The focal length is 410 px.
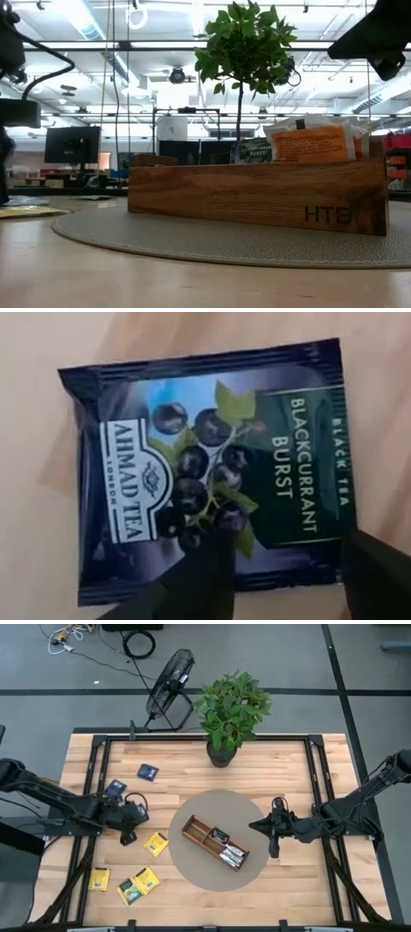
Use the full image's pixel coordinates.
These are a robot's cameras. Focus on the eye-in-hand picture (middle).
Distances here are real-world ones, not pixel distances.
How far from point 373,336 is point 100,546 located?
94 millimetres

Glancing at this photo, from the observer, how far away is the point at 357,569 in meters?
0.088

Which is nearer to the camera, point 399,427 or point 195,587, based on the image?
point 195,587

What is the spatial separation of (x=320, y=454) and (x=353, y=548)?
0.089 feet

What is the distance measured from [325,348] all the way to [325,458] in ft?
0.096

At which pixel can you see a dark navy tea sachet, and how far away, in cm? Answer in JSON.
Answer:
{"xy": [212, 487], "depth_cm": 10.8}

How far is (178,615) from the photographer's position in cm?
6.3

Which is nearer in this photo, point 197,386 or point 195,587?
point 195,587

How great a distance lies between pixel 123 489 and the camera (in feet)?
0.364

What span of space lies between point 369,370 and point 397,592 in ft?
0.218

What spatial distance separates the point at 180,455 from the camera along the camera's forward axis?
0.110m

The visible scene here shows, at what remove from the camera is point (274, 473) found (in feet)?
0.349

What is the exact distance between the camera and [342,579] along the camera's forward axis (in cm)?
9.8

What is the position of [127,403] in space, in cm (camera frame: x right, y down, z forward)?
(-2.0, -1.6, 11.2)

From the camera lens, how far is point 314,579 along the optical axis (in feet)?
0.341

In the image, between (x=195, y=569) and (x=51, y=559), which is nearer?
(x=195, y=569)

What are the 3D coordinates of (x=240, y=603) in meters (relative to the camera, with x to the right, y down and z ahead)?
(0.010, 0.037, 0.110)

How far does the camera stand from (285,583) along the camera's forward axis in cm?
10.5
